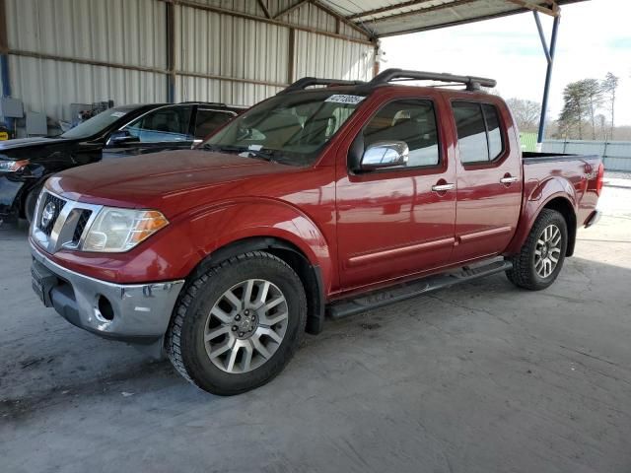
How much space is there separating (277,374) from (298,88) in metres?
2.32

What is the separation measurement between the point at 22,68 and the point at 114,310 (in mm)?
12245

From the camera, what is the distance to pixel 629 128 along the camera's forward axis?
147ft

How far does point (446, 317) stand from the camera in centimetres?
414

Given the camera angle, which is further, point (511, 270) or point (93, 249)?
point (511, 270)

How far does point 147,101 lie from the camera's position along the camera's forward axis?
566 inches

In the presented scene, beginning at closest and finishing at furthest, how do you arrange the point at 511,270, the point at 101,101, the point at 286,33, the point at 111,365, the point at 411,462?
the point at 411,462
the point at 111,365
the point at 511,270
the point at 101,101
the point at 286,33

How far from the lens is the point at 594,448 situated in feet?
8.09

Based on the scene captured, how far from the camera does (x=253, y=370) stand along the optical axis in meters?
2.85

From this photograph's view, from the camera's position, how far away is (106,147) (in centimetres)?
688

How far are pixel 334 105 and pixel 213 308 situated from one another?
164 cm

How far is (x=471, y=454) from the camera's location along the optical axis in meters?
2.39

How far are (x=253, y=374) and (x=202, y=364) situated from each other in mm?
339

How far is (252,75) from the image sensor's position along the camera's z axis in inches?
650

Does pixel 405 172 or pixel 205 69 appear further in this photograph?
pixel 205 69

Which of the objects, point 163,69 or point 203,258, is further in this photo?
point 163,69

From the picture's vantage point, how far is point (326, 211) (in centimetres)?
301

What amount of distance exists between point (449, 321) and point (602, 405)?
1.34m

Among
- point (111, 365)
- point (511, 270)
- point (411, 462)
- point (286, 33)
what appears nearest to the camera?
point (411, 462)

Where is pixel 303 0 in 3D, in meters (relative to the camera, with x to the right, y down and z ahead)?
(-0.40, -7.70, 16.67)

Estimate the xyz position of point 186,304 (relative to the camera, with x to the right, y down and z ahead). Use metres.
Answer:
(-0.64, 0.34, 2.53)

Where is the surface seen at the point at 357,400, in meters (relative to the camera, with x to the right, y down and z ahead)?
(0.23, 0.91, 2.83)

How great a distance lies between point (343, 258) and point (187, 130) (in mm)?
5198
